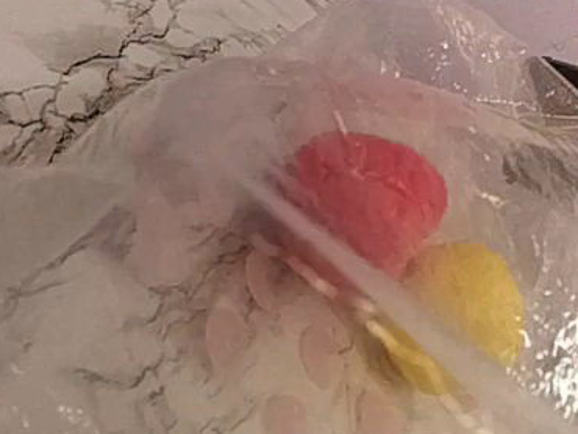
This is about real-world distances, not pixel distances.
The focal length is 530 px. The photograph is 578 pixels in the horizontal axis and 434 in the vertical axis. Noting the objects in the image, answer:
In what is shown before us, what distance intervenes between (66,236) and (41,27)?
0.090 meters

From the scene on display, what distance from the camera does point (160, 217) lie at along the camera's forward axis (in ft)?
0.583

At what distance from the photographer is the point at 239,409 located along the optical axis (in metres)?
0.162

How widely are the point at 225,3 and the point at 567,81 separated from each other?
20.4 centimetres

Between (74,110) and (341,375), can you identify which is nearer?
(74,110)

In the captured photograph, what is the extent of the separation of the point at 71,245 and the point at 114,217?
0.021 m

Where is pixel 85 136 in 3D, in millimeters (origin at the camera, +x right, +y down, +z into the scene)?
(-69, -28, 169)

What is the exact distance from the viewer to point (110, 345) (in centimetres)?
13.7

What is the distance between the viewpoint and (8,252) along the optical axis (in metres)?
0.127

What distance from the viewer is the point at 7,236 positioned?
0.129 meters

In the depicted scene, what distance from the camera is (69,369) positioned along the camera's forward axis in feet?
0.408

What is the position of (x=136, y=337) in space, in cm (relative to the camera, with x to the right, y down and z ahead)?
(-4.4, 3.5, 14.6)

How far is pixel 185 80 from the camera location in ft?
0.757

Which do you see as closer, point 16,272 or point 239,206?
point 16,272

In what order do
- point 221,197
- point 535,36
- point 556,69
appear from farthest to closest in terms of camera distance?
point 535,36, point 556,69, point 221,197

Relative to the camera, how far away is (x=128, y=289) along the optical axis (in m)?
0.153

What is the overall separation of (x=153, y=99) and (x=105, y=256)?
83 millimetres

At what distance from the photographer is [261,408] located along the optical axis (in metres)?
0.170

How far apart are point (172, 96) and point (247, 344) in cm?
11.0

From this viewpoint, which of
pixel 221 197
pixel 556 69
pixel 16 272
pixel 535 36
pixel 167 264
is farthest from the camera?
pixel 535 36

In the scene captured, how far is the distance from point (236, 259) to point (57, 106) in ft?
0.285

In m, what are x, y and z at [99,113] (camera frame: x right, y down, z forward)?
(-0.068, -0.039, 0.180)

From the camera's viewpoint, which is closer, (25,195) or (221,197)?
(25,195)
